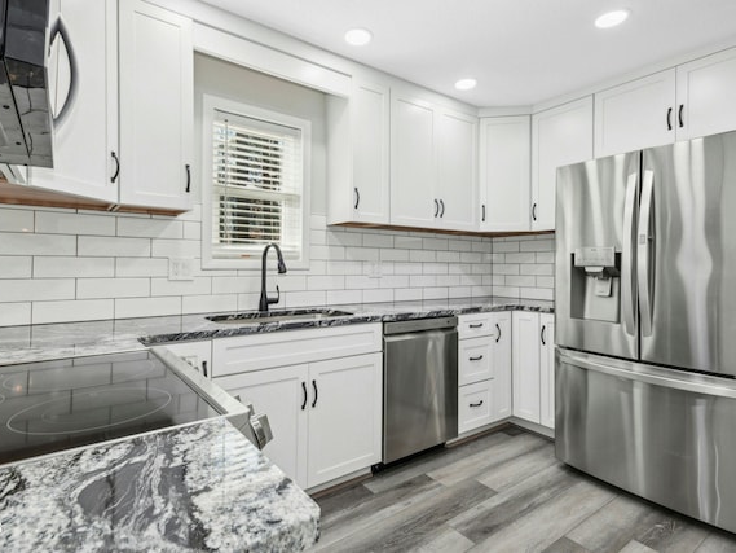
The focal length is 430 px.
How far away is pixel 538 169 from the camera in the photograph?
10.4 ft

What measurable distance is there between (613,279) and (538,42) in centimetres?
136

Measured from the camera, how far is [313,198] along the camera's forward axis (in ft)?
9.16

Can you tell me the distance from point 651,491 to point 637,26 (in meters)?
2.30

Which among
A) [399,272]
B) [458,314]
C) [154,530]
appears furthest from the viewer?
[399,272]

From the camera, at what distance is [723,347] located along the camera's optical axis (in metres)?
1.80

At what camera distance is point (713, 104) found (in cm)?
231

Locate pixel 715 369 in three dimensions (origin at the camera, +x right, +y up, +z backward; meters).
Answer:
(1.49, -0.40, -1.83)

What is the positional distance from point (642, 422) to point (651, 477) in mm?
250

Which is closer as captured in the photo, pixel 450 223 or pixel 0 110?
pixel 0 110

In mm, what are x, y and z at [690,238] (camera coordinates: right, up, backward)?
(1431, 167, -1898)

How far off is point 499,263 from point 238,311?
229 centimetres

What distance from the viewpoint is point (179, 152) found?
6.62ft

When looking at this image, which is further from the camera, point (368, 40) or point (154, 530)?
point (368, 40)

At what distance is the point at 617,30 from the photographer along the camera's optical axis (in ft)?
7.33

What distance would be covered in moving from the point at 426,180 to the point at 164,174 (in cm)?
168

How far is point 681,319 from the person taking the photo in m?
1.92

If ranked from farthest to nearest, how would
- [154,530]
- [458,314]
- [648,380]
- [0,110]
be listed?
[458,314]
[648,380]
[0,110]
[154,530]

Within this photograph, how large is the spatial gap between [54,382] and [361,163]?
2025 mm

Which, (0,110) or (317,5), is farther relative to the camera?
(317,5)

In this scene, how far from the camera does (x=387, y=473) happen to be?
239 cm

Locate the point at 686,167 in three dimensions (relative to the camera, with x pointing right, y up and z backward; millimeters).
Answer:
(1424, 486, -1913)

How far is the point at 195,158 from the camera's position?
2.36 metres
